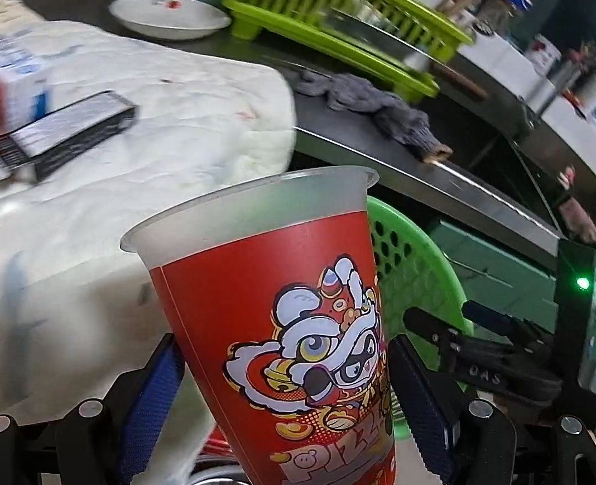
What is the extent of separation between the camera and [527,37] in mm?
694

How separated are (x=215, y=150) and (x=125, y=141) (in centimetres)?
8.0

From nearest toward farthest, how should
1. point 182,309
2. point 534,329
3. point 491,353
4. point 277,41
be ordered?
1. point 182,309
2. point 491,353
3. point 534,329
4. point 277,41

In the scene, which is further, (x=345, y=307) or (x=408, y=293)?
(x=408, y=293)

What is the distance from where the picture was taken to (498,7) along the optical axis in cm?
64.5

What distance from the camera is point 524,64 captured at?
71.5cm

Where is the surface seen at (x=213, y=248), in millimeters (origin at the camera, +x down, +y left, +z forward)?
(1, 21, 84)

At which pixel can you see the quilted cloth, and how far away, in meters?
[150, 74], 0.319 meters

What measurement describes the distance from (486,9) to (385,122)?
0.643 meters

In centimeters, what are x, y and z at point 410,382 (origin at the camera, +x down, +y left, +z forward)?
(4.3, -3.5, 9.6)

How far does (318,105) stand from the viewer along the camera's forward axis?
43.1 centimetres

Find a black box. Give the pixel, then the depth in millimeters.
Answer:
(61, 135), 200 millimeters

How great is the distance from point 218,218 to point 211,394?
54 millimetres

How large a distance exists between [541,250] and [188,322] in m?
0.635

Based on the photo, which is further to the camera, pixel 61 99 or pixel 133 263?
pixel 61 99

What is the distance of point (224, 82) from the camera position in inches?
13.94

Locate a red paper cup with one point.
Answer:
(284, 331)

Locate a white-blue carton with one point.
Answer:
[16, 74]

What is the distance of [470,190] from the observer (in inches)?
18.91

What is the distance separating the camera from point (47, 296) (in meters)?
0.158

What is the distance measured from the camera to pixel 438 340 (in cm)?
21.0
